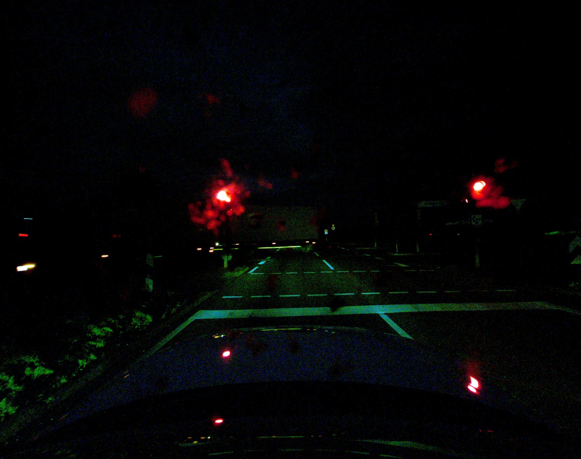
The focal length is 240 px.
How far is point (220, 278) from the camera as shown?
8802 millimetres

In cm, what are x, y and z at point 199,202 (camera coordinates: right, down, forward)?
(-630, -181, 1682)

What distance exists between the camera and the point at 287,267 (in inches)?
456

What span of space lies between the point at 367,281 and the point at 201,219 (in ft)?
41.9

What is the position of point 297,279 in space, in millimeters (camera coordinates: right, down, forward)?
(227, 1696, 8303)

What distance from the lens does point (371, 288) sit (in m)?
6.72

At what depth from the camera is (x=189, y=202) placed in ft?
53.3

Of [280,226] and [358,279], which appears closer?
[358,279]

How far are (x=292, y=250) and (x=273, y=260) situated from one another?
10.3 meters

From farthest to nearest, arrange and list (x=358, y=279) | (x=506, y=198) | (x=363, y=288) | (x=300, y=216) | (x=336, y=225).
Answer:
(x=336, y=225), (x=300, y=216), (x=506, y=198), (x=358, y=279), (x=363, y=288)

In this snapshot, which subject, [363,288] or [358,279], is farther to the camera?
[358,279]

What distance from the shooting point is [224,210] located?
34.7 feet

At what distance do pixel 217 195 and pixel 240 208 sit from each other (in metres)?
8.52

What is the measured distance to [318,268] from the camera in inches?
432

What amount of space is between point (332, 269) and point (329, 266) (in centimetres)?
96

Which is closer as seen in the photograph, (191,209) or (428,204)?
(191,209)

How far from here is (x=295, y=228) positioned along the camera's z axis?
20.2 meters

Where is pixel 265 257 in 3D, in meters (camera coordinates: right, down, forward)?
(-1.77, 1.96, 17.21)

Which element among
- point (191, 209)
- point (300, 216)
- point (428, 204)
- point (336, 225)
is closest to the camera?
point (191, 209)

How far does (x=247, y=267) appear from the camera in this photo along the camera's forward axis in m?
10.9

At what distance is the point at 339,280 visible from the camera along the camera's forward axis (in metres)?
7.86

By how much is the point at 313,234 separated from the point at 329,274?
38.2ft

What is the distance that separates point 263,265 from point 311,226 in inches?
345
